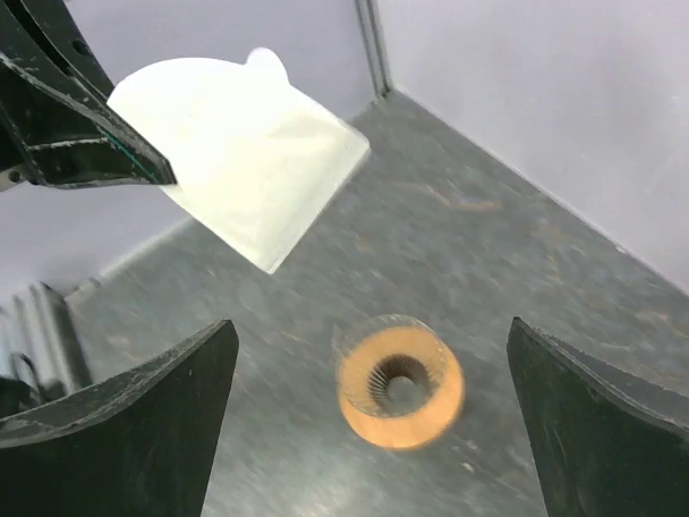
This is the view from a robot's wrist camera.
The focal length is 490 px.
How far past the fingertips, in the pointing direction, is the thin white paper coffee filter near (264, 153)? I need it in millimeters. Number only.
110
Is the thin white paper coffee filter near (264, 153) leftward or rightward of the gripper?
left
